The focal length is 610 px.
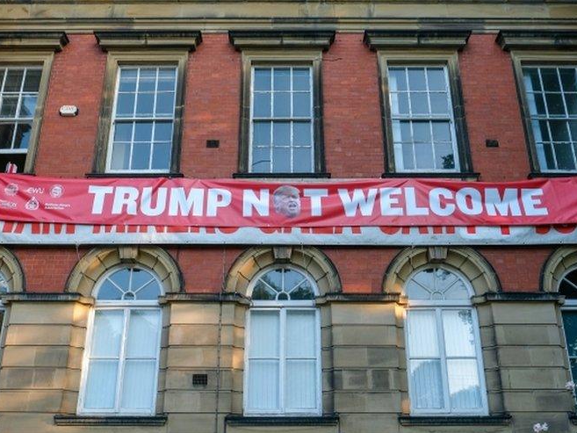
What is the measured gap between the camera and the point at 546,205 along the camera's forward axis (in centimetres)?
975

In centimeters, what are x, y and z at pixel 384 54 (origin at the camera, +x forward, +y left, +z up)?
(1120, -174, 295)

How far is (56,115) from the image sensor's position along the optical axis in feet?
35.1

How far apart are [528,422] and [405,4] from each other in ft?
24.9

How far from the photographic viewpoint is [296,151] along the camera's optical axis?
10661mm

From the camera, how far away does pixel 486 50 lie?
37.0 feet

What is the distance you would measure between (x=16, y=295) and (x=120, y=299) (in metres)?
1.53

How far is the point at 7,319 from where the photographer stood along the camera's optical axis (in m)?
9.21

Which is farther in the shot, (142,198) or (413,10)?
(413,10)

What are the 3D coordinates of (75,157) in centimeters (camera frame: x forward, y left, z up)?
(1032, 360, 99)

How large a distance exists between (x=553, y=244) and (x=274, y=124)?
5022mm

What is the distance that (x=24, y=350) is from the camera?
351 inches

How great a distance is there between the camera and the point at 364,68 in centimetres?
1110

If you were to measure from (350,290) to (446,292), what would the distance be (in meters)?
1.53

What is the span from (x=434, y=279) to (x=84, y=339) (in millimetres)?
5443

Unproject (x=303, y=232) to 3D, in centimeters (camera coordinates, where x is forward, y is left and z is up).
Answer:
(961, -23, -25)

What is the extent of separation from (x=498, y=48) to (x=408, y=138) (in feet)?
8.16

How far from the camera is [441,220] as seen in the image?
9668mm

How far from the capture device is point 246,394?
889 cm

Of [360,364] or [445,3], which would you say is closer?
[360,364]
